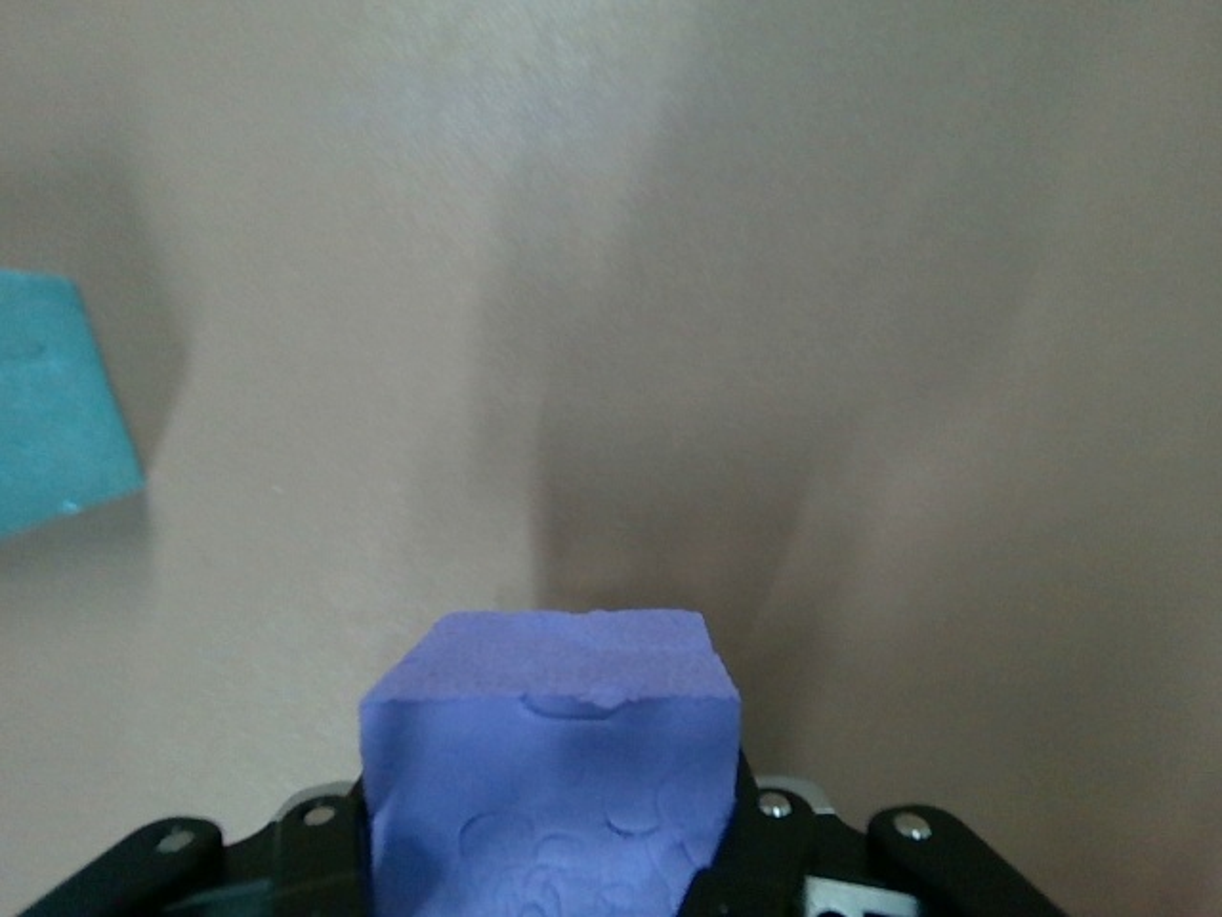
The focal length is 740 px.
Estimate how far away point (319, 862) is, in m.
0.10
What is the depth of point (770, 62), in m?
0.19
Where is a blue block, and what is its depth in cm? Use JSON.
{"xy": [69, 459], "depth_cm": 18.1}
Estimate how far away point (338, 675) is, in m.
0.22
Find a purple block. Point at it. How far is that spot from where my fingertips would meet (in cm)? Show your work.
Where the fingertips would meet: at (567, 730), depth ≈ 16.4 cm
Purple block: at (548, 753), depth ≈ 10.7 cm
Ahead = object depth - fingertip depth = 10.7 - 16.4 = -5.7 cm
Right of the fingertips ≈ 0.1 cm
Down from the fingertips ≈ -1.7 cm
Straight-line distance = sqrt(ahead^2 + right^2 + down^2) = sqrt((-5.7)^2 + 0.1^2 + (-1.7)^2) = 5.9 cm
